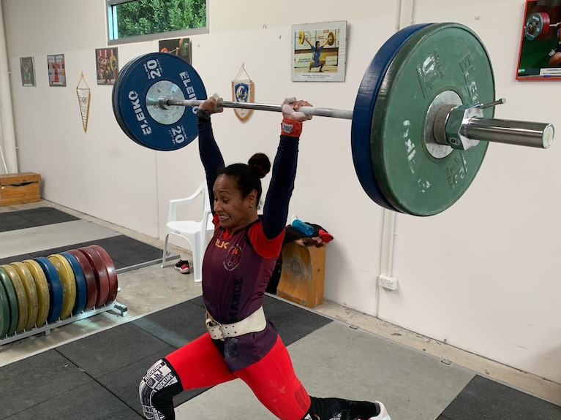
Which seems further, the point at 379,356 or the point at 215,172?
the point at 379,356

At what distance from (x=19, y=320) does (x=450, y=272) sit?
2.28m

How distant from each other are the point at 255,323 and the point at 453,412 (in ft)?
3.71

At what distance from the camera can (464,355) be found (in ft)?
8.45

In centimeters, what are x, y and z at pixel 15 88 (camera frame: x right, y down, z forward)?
(-340, -157, 629)

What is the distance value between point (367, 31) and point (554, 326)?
1.79 meters

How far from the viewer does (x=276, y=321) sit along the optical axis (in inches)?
114

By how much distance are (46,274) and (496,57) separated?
2.52 meters

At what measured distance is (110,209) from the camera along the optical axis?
5.04 meters

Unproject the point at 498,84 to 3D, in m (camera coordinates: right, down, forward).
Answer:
(1.02, -0.59, 2.29)

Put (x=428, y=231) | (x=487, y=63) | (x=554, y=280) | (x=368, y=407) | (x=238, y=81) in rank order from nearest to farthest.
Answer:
(x=487, y=63), (x=368, y=407), (x=554, y=280), (x=428, y=231), (x=238, y=81)

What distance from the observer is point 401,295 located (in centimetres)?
286

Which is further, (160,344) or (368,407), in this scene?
(160,344)

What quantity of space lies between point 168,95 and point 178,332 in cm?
133

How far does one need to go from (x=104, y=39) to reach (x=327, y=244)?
305 centimetres

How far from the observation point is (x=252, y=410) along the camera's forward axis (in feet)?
6.86

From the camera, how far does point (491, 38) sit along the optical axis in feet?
7.51

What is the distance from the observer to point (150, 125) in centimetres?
215

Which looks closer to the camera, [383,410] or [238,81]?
[383,410]

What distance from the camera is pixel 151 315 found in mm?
2973

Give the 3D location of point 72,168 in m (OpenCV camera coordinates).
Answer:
(-2.33, -0.47, 5.49)

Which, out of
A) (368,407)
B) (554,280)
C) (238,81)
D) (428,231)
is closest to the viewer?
(368,407)

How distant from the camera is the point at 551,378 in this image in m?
2.33
